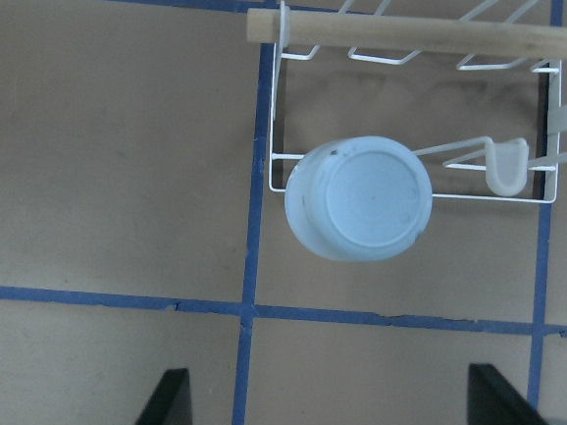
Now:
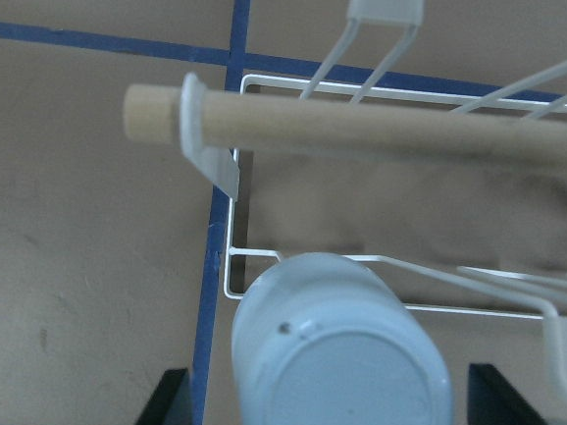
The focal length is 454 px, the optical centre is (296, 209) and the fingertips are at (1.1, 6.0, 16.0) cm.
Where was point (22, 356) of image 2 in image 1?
[118, 241]
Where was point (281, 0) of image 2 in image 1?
out of view
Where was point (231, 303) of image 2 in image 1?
[274, 196]
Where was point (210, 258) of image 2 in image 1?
[256, 164]
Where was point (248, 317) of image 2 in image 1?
[307, 161]
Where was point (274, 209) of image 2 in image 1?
[303, 125]
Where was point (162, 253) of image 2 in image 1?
[220, 161]
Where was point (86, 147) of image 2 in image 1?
[158, 81]
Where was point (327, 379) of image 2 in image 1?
[359, 178]
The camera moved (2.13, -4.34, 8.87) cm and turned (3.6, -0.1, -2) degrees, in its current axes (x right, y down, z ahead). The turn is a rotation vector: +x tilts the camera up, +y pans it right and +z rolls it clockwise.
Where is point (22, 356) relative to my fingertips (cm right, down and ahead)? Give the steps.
In image 1: (118, 241)
Lens distortion: small
Without the rotation = (118, 241) rotated by (-3.6, 0.1, 2) degrees = (116, 264)
Parallax in x = 116 - 22 = 94 px
Pixels from centre = 116 - 296 = -180 px
Depth = (focal length · move right - pixels from centre · move ahead) / parallax = (454 · 2.13 - (-180) · 8.87) / 94 = (967.02 - (-1596.6)) / 94 = 2563.62 / 94 = 27.3 cm
Right of the camera = (x - centre x) · depth / focal length = (22 - 296) · 27.3 / 454 = -16.5 cm
Down from the camera = (y - centre y) · depth / focal length = (356 - 209) · 27.3 / 454 = 8.8 cm
Offset = (right, down, depth) - fingertips = (-16.5, 8.8, 27.3) - (1.1, 6.0, 16.0) = (-17.6, 2.8, 11.3) cm
Would the fingertips close on that exact spot? no
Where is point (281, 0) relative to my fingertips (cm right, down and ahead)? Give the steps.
In image 1: out of view, so can't triangulate
Estimated depth ≈ 28.2 cm
Right of the camera = (x - centre x) · depth / focal length = (281 - 296) · 28.2 / 454 = -0.9 cm
Down from the camera = (y - centre y) · depth / focal length = (0 - 209) · 28.2 / 454 = -13.0 cm
Offset = (right, down, depth) - fingertips = (-0.9, -13.0, 28.2) - (1.1, 6.0, 16.0) = (-2.0, -19.0, 12.2) cm
Would the fingertips close on that exact spot? no
